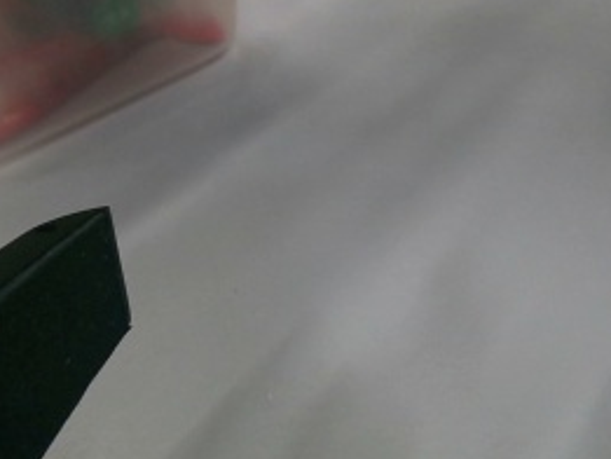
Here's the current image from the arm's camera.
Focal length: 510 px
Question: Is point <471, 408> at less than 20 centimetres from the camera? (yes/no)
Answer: yes

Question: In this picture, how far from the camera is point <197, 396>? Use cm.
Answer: 13.1

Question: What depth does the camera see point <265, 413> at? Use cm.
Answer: 12.8

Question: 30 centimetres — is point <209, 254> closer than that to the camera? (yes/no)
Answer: yes

